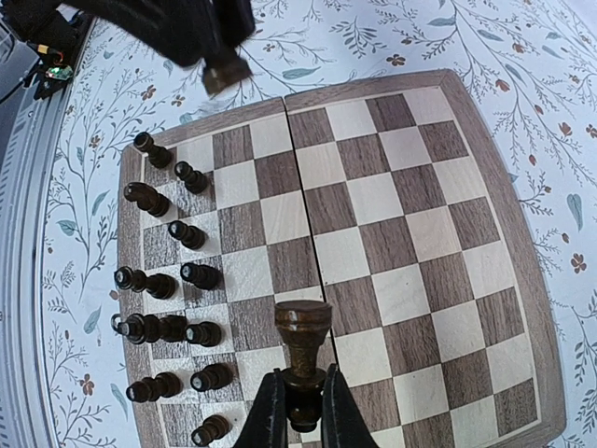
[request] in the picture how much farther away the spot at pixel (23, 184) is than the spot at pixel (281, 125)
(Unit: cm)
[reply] Around 6.4 cm
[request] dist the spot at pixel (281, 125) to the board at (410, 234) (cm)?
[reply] Around 11.6 cm
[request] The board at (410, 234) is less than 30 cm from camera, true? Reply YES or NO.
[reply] YES
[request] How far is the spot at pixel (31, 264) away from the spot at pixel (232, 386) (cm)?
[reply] Around 25.7 cm
